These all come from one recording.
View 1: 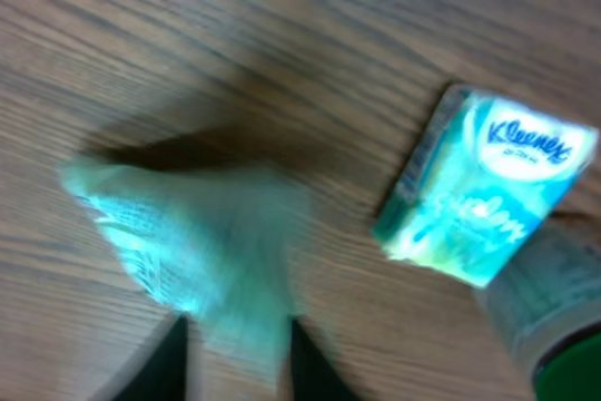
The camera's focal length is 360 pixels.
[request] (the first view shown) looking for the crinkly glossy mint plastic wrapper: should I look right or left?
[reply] right
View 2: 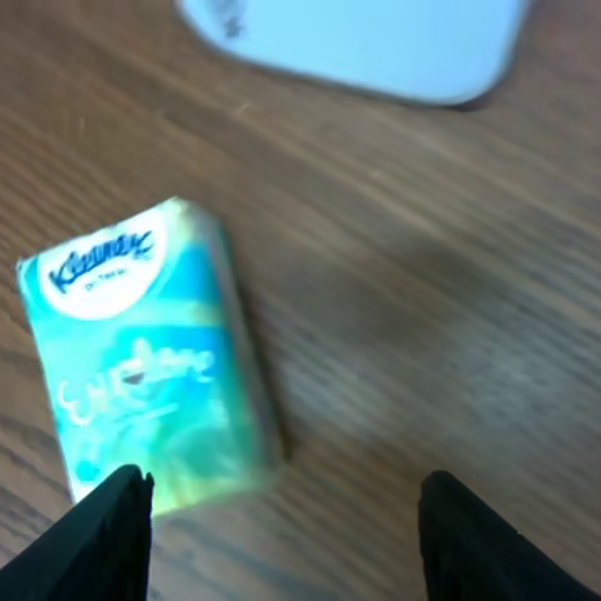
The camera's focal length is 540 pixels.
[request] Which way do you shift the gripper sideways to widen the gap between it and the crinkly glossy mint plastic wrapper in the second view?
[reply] right
